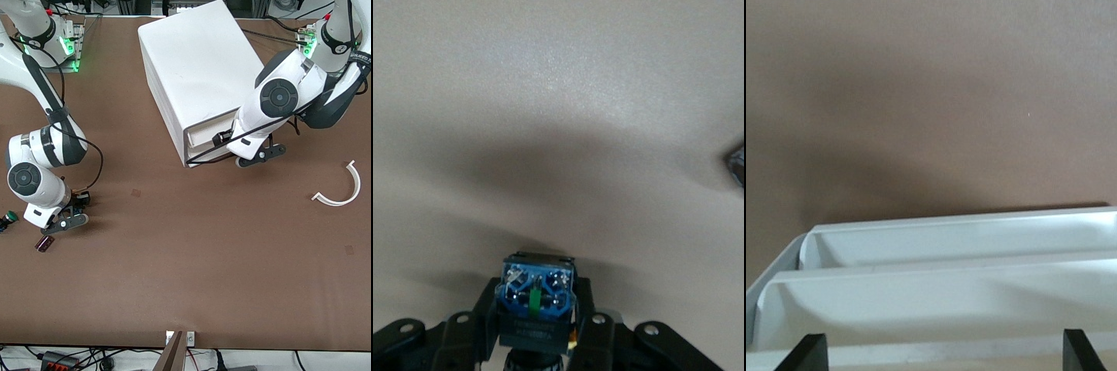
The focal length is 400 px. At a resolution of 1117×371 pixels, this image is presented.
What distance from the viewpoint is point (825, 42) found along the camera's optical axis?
28.9cm

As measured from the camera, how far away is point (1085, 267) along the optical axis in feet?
0.797

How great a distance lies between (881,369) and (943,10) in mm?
225

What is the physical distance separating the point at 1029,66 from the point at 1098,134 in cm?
7.4

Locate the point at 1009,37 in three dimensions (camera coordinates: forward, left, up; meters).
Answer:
(0.275, -0.054, 0.103)

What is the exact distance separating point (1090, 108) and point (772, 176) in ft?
0.825

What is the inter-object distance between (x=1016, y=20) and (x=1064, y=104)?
0.069 m

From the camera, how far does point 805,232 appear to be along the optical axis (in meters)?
0.348

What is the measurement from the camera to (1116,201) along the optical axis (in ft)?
1.020

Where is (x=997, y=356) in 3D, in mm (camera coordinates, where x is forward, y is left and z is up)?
(189, -32, -82)

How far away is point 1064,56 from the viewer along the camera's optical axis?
0.275 meters

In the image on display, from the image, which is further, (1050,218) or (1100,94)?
(1050,218)

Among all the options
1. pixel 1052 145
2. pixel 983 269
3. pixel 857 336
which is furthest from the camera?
pixel 1052 145

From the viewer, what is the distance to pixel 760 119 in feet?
1.032

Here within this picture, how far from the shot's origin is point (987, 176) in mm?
314

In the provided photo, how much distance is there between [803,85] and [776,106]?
27 millimetres

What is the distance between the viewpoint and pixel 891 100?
299 mm

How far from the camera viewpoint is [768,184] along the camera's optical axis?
334mm

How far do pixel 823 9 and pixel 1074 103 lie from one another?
18.8 cm

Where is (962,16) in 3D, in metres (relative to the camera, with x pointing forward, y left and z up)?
(0.273, -0.022, 0.115)

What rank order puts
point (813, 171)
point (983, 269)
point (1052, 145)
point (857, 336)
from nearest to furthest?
point (983, 269), point (857, 336), point (1052, 145), point (813, 171)

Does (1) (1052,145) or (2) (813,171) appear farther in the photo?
(2) (813,171)
